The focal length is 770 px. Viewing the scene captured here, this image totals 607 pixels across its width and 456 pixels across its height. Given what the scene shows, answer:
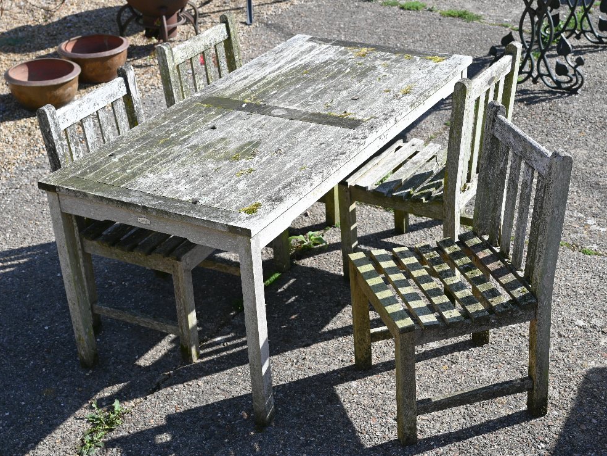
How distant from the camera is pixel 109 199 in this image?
10.2ft

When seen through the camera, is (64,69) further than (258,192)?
Yes

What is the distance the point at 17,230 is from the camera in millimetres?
4868

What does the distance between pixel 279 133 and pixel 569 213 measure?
2147mm

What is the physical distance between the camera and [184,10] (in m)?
8.03

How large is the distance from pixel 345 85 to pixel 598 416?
206 centimetres

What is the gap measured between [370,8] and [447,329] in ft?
20.2

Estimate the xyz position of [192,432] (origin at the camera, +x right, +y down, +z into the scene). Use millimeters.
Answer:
(-480, 885, 3315)

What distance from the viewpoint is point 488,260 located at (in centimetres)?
329

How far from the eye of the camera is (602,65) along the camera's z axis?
7.00 meters

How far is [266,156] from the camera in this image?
3.41 metres

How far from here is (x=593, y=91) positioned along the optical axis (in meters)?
6.50

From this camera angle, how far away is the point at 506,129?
315 centimetres

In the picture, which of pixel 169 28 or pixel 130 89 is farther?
pixel 169 28

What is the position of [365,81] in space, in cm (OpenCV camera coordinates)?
(33, -79, 416)

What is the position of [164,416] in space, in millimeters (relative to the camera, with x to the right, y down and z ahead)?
(-617, 840, 3412)

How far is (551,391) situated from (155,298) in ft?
6.93

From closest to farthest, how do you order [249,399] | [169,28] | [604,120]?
[249,399]
[604,120]
[169,28]

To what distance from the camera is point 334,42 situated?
15.7ft

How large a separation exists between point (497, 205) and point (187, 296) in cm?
145

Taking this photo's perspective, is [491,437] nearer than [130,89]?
Yes

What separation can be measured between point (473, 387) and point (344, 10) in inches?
231

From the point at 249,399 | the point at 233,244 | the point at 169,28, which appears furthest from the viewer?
the point at 169,28
